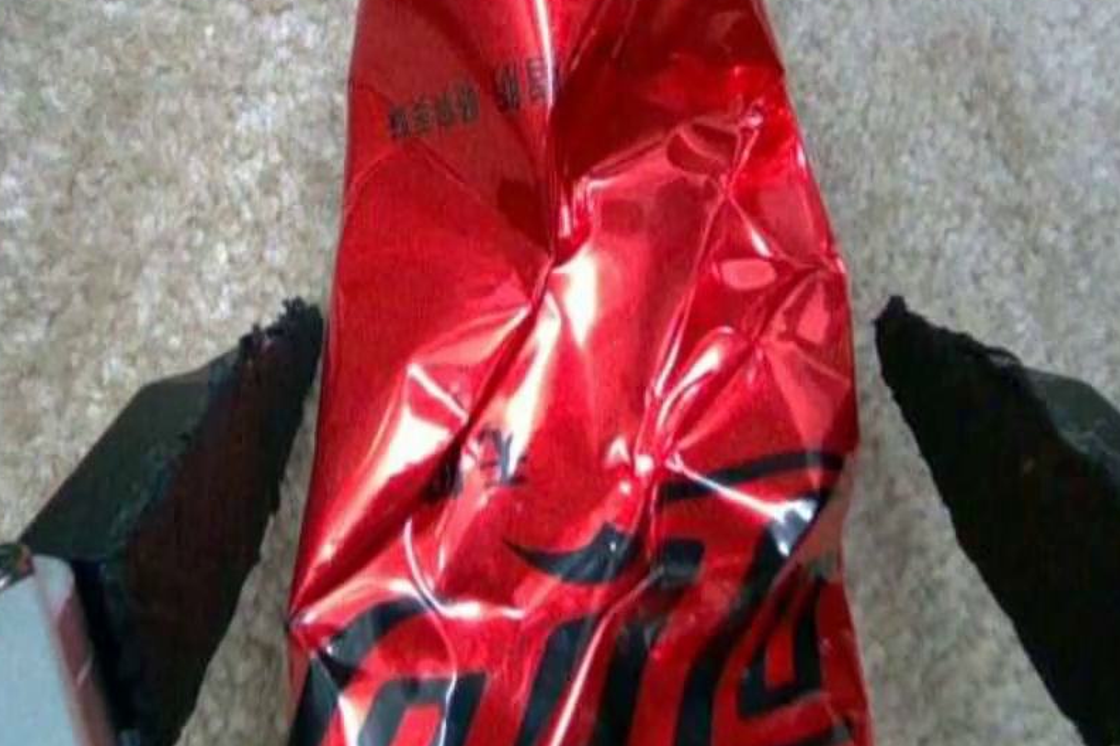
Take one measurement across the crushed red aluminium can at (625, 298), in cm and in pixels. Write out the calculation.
Physical span ≈ 7.7 cm
Edge pixels: (332, 301), (847, 296)
Apparent span = sqrt((847 - 332)^2 + (301 - 296)^2) = 515 px
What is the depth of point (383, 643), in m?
0.086
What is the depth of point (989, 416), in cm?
9.6
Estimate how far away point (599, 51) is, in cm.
9.9
